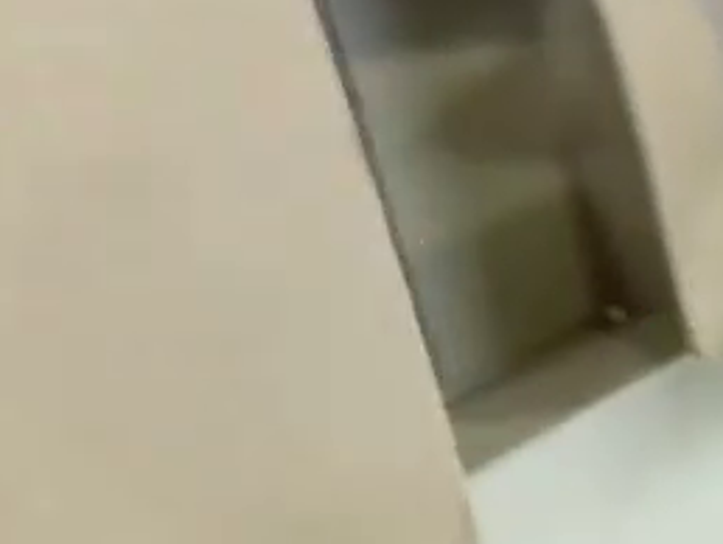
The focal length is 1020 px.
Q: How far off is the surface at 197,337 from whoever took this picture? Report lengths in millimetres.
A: approximately 237 mm
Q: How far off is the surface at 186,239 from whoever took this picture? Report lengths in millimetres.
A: approximately 236 mm
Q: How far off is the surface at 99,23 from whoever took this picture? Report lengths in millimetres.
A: approximately 232 mm
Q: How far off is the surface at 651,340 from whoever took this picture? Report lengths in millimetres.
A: approximately 439 mm
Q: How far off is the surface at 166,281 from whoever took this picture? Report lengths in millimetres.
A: approximately 236 mm
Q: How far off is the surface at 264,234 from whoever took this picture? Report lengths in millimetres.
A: approximately 238 mm
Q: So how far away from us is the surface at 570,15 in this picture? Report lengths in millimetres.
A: approximately 481 mm
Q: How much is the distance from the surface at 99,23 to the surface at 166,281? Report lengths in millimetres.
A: approximately 64 mm
